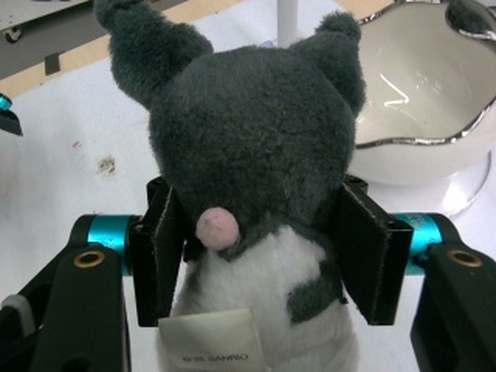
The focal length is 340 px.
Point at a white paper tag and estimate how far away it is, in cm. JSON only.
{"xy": [210, 340], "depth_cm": 7.4}
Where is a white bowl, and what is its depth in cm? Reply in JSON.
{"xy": [440, 59], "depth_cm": 24.5}
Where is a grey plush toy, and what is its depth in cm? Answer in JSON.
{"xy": [253, 107], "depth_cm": 8.2}
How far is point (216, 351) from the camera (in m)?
0.075
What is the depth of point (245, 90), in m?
0.083
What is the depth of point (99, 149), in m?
0.350
